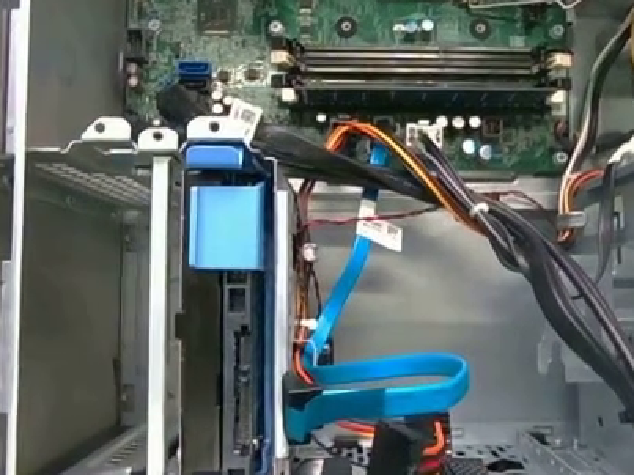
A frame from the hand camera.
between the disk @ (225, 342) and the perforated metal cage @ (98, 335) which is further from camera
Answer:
That would be the perforated metal cage.
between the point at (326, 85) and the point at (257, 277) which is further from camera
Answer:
That would be the point at (326, 85).
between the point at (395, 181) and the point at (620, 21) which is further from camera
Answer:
That would be the point at (620, 21).
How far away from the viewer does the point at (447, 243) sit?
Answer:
Estimated at 14.0 inches.
